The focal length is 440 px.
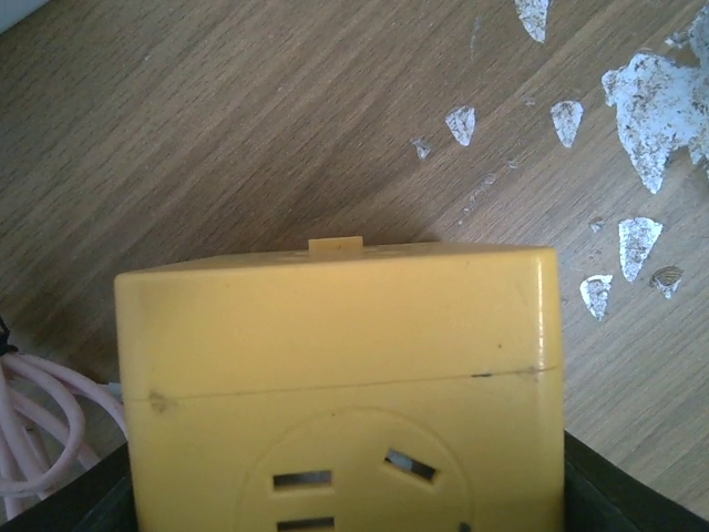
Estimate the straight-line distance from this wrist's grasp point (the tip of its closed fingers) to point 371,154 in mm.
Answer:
65

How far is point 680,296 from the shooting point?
0.12 metres

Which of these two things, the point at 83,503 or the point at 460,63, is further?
the point at 460,63

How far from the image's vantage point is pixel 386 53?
10.5 cm

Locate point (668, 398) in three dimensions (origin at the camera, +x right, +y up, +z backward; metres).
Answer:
(0.091, -0.037, -0.124)

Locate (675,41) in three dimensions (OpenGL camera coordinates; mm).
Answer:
(81, 58, -109)

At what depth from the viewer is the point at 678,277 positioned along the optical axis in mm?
118

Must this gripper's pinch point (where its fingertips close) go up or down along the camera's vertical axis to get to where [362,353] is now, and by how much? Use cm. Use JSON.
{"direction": "up", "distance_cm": 2.4}

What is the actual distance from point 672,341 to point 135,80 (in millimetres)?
158

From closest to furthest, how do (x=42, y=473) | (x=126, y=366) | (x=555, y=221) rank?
(x=126, y=366), (x=42, y=473), (x=555, y=221)

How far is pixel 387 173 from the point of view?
0.359 feet

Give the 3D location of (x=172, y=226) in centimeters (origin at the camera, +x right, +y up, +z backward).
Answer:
(-4.5, 1.1, -10.8)

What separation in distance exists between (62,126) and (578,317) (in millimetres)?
141

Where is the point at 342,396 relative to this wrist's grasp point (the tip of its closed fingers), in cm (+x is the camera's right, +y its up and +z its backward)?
(-0.2, 1.8, 4.0)

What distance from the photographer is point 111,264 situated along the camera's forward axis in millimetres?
109

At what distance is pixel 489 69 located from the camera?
107mm

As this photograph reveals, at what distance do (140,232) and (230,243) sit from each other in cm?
2.3

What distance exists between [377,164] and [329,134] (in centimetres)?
1.4

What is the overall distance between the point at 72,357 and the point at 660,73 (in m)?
0.17

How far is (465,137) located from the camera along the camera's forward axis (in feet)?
0.36

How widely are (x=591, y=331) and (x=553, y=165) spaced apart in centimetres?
4.7

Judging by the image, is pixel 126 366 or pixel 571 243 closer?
pixel 126 366

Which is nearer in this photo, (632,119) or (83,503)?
(83,503)

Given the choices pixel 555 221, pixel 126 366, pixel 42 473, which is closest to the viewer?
pixel 126 366

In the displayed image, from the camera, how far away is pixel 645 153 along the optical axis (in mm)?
112

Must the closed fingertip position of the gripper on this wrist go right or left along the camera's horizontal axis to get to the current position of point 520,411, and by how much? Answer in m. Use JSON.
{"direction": "right", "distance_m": 0.021}

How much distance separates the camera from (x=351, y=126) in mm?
107
